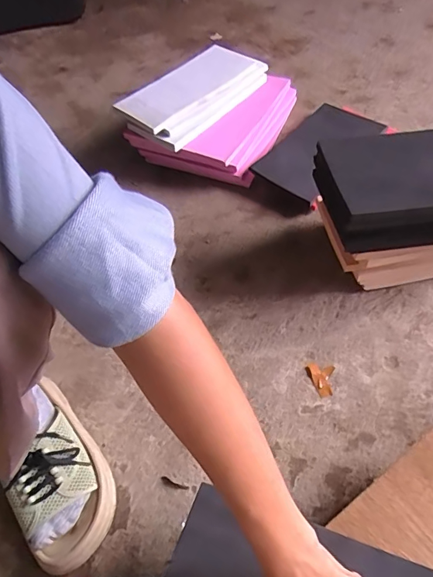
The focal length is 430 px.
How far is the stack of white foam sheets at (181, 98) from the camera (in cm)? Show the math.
Opposite edges: (140, 134), (262, 62)
True span: about 27.9 cm
Span in pixels = sqrt((262 - 140)^2 + (134 - 62)^2) = 142 px
Depth = focal length * true span / span in pixels = 430 * 27.9 / 142 = 84.5 cm
